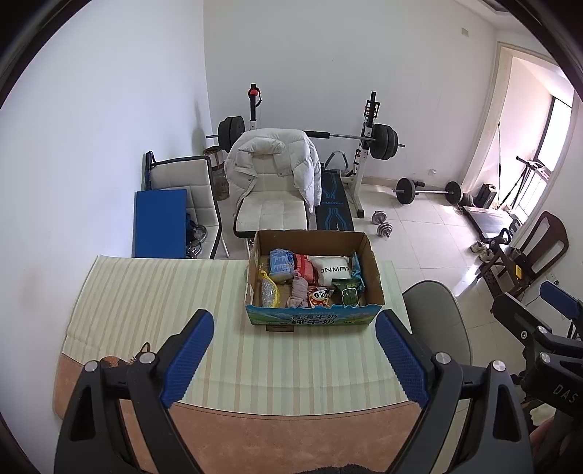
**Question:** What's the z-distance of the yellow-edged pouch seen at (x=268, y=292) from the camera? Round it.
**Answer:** Approx. 60 cm

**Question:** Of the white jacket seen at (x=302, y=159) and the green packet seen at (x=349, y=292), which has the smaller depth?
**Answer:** The green packet

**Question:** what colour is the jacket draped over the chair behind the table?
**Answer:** it's white.

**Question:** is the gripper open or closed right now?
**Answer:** it's open.

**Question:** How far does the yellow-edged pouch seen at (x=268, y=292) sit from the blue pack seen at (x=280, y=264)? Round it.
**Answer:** Approx. 10 cm

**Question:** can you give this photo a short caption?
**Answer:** a robot's view of a table with a box of assorted items on it, with gym equipment in the background.

